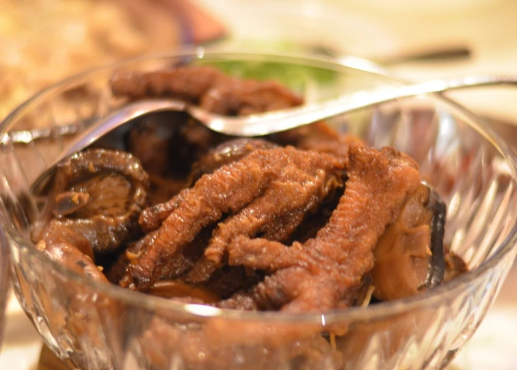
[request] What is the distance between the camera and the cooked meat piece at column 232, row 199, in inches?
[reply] 10.7 in
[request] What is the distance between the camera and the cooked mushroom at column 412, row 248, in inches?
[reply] 10.6 in
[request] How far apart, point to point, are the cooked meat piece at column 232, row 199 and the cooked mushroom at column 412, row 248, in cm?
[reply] 6.3 cm
